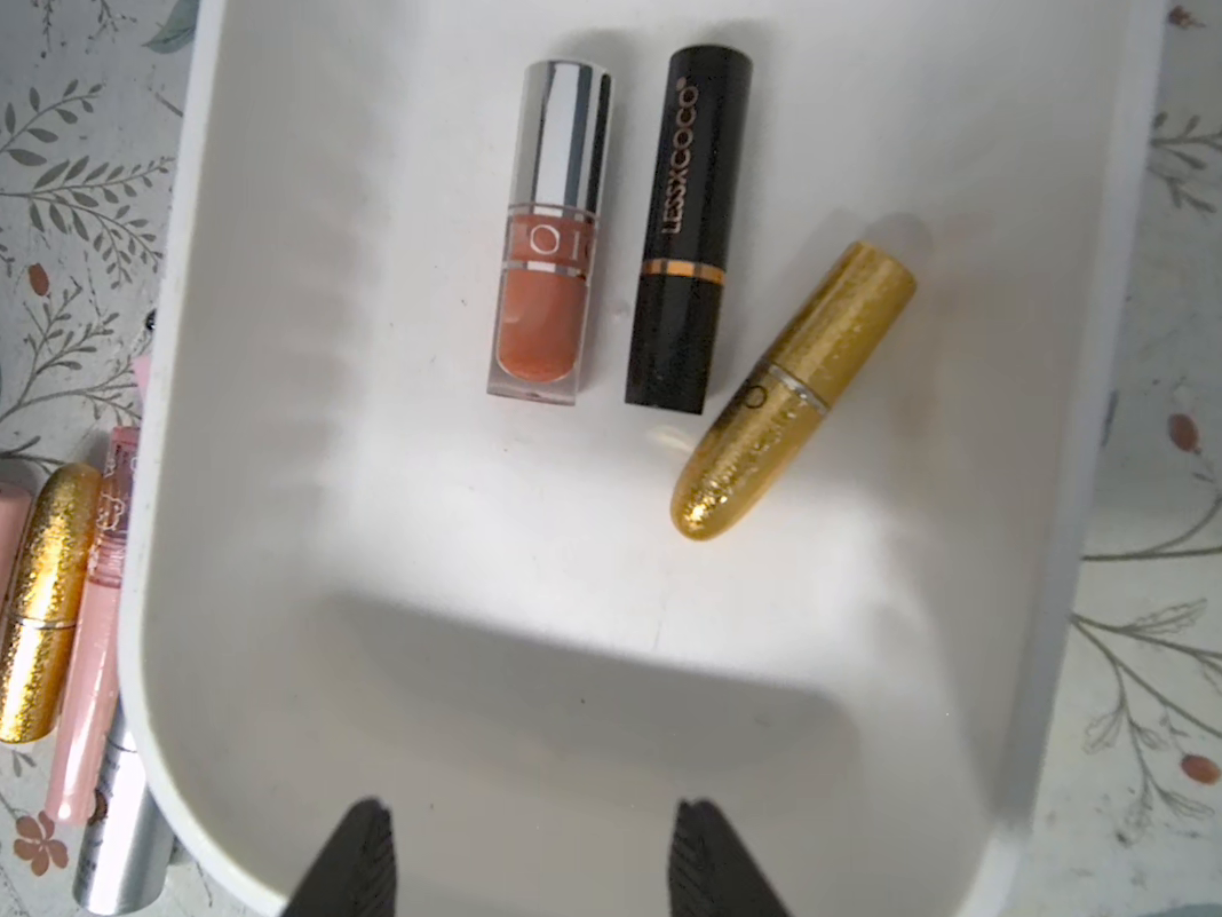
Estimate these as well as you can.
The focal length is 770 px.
**Question:** If the robot kept only the right half of the image, would the gold glitter lipstick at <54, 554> still be visible?
**Answer:** no

**Question:** Would a line sliding down from the top of the photo reach the orange lip gloss tube at <565, 87> before the gold glitter lipstick?
**Answer:** yes

**Question:** Which direction, left or right, should a viewer glance to move from the orange lip gloss tube at <565, 87> over to the pink tube at <92, 684> in this picture?
**Answer:** left

**Question:** Which way should a wrist camera swing, right or left, to re-center its view from the pink tube at <92, 684> to the orange lip gloss tube at <565, 87>?
**Answer:** right

**Question:** In a y-up frame laid over the photo, is the y component of the offset vector from the orange lip gloss tube at <565, 87> toward the gold glitter lipstick positive or negative?
**Answer:** negative

